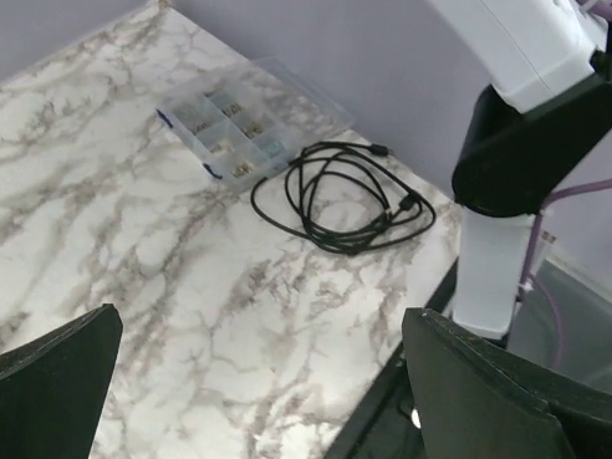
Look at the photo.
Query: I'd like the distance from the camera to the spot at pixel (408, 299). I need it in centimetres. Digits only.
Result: 69.2
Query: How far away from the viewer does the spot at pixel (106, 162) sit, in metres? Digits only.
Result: 0.704
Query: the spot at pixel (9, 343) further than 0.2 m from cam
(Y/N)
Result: Y
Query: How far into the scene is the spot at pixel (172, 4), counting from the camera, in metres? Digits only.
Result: 0.955
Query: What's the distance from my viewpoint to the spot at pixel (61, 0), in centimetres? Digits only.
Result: 76.7
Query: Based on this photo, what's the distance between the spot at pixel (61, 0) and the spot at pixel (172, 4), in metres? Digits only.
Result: 0.238
